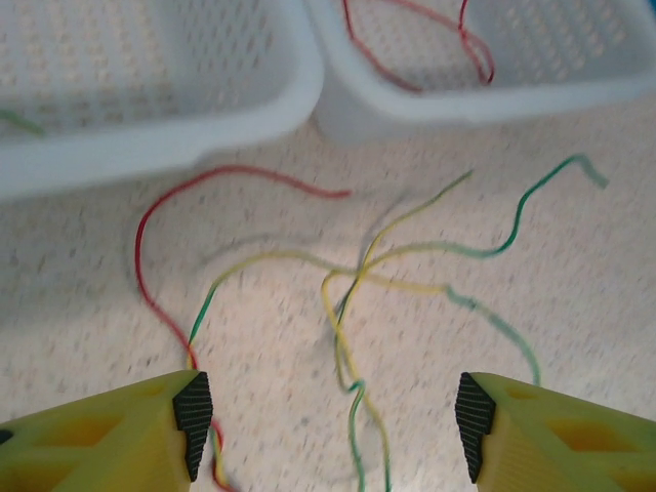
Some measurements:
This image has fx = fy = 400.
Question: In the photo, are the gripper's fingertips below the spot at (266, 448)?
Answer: no

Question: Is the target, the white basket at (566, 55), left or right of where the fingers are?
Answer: right

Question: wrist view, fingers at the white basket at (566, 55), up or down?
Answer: up

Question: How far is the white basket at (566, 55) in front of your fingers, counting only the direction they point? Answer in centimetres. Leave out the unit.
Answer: 28.4

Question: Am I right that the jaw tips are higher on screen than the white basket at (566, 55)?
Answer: no

